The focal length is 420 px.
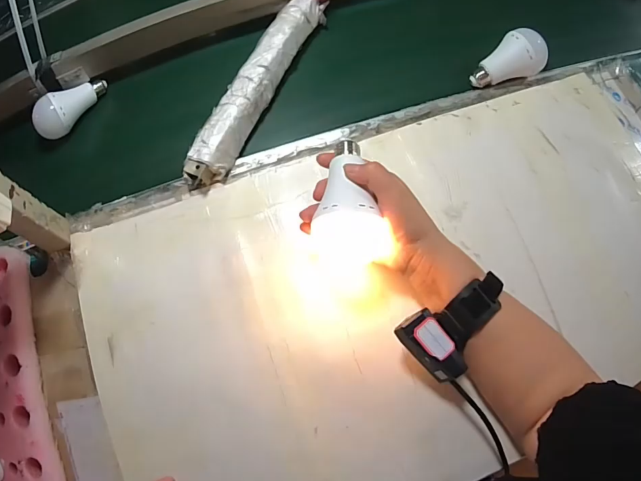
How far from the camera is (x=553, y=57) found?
1.652 ft

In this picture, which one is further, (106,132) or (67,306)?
(106,132)

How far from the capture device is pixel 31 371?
1.249 feet

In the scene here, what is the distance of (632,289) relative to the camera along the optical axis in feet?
1.291

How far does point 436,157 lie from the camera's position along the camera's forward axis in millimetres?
458

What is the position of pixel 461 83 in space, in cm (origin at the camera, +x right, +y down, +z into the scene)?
(20.2, -21.8, 53.7)

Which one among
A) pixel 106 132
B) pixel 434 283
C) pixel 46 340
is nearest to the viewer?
pixel 434 283

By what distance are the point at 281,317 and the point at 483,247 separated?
0.224 metres

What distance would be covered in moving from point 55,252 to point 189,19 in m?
0.356

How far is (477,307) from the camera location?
0.341m

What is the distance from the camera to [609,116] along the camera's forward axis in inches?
18.27

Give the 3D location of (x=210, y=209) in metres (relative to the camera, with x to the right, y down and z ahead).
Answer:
(-0.122, -0.033, 0.452)

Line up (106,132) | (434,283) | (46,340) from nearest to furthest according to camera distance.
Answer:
(434,283)
(46,340)
(106,132)

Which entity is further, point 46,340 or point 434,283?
point 46,340

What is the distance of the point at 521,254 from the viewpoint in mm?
418

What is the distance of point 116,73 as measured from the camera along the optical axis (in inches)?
21.02

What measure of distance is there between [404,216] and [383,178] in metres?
0.038

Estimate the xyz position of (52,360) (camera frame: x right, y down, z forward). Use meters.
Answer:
(-0.311, 0.152, 0.402)

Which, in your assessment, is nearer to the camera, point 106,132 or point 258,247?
point 258,247

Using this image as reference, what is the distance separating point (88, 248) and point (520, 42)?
23.44 inches

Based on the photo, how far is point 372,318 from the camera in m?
0.409

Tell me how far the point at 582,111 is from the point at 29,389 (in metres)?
0.776

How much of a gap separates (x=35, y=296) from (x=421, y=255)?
45.6cm
